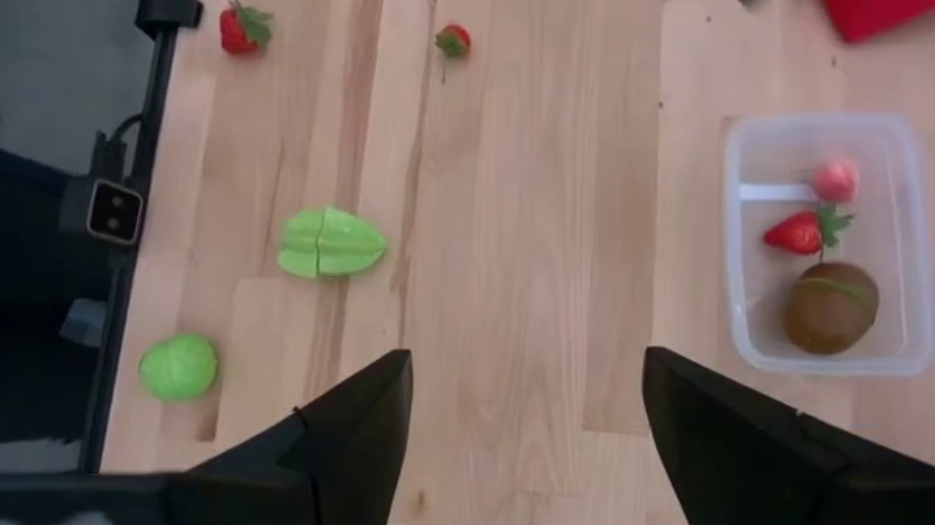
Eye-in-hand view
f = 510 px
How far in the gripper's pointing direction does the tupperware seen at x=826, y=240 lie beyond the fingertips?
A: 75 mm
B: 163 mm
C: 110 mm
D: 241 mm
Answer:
D
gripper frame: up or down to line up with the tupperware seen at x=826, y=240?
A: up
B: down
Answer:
B
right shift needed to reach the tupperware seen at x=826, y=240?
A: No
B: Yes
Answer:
B
